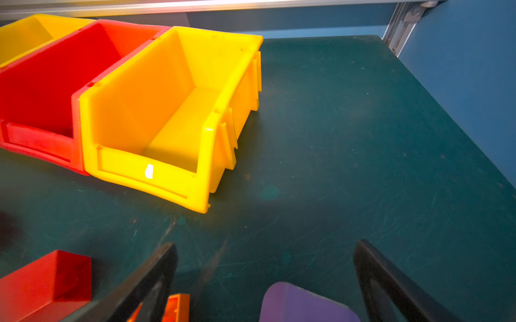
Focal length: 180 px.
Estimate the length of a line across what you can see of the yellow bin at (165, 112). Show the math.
Physical size ≈ 18.0 cm
Edge pixels: (138, 189), (192, 28)
Size in the image = √((192 − 138)² + (189 − 28)²) = 170 px
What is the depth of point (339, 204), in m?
0.172
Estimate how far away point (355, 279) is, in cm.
13.7
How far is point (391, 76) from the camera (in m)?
0.291
